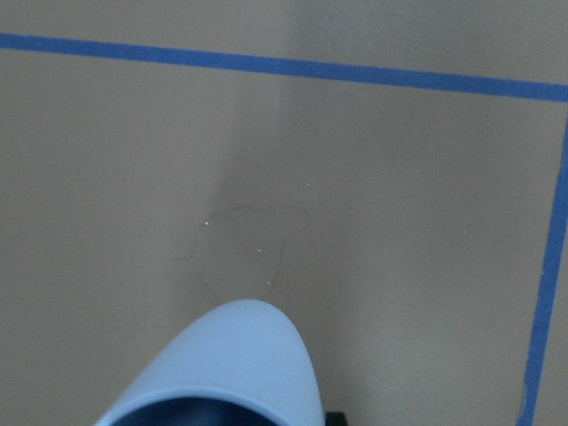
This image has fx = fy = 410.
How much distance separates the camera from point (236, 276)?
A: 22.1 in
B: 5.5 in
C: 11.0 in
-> C
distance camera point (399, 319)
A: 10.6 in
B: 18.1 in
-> A
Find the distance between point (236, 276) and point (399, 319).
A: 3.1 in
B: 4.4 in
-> B
